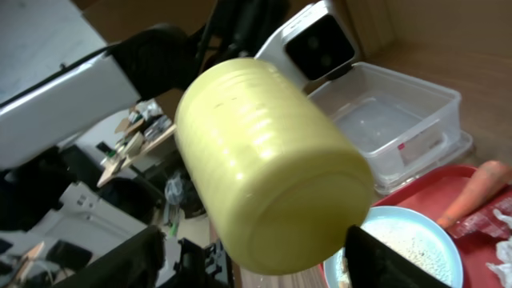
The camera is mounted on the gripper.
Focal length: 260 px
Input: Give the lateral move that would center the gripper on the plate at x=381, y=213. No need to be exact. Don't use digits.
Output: Right: two hundred eighteen millimetres.
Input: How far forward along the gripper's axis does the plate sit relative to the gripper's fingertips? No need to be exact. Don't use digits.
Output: Two hundred eighty-four millimetres.
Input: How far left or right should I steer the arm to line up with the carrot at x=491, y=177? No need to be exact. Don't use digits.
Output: Right: three hundred thirty-two millimetres.
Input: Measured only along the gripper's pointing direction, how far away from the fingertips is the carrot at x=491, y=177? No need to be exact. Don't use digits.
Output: Two hundred thirty-eight millimetres.
